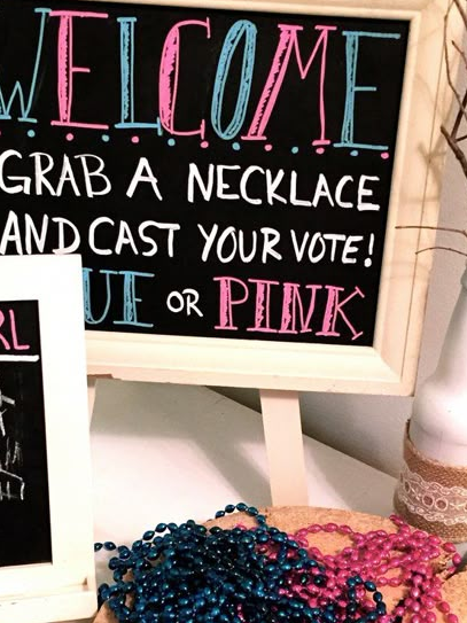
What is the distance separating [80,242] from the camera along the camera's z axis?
79cm

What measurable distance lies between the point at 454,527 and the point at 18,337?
0.42 metres

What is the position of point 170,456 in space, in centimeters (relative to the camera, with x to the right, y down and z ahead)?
(-7, 16, 96)

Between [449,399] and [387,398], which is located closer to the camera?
[449,399]

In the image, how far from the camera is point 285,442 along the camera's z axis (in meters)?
0.83

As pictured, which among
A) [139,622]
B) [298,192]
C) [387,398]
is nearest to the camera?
[139,622]

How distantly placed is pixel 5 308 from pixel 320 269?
0.28 meters

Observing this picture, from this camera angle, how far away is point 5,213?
78 centimetres

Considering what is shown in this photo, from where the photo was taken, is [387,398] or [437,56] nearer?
[437,56]

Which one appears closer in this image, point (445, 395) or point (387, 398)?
point (445, 395)

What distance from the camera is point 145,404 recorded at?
105 cm

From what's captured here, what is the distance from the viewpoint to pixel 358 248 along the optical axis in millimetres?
780

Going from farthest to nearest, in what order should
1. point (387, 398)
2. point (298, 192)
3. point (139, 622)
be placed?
1. point (387, 398)
2. point (298, 192)
3. point (139, 622)

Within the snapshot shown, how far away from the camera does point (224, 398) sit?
1074mm

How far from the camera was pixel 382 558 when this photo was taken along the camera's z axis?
27.7 inches

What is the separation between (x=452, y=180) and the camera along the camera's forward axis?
857 millimetres

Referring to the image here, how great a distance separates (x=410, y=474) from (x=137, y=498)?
0.93ft

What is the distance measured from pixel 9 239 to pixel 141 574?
0.32 m

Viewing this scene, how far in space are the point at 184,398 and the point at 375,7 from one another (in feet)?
1.73

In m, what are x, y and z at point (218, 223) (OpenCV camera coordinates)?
(-0.01, -0.08, 0.78)

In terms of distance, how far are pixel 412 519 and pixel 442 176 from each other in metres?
0.31

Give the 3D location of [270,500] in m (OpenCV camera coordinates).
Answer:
(0.04, 0.20, 0.90)

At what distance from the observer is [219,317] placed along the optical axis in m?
0.81
